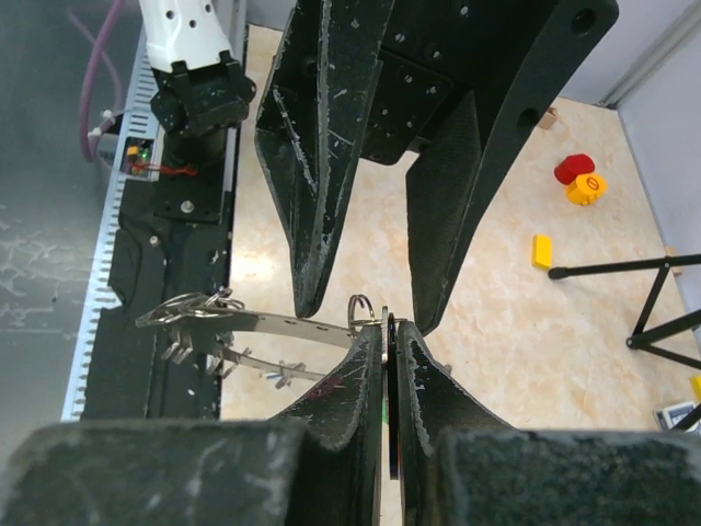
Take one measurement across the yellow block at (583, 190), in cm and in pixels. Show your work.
Actual span ≈ 6.1 cm
Edges: (572, 202), (599, 175)
Apparent span = √((599 - 572)² + (202 - 175)²) = 38 px
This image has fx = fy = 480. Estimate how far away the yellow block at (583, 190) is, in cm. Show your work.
Depth = focal length × actual span / apparent span = 480 × 6.1 / 38 = 77.1 cm
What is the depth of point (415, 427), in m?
0.070
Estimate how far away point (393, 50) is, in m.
0.158
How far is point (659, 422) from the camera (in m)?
0.654
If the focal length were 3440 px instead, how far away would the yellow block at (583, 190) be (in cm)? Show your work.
Depth = focal length × actual span / apparent span = 3440 × 6.1 / 38 = 552.2 cm
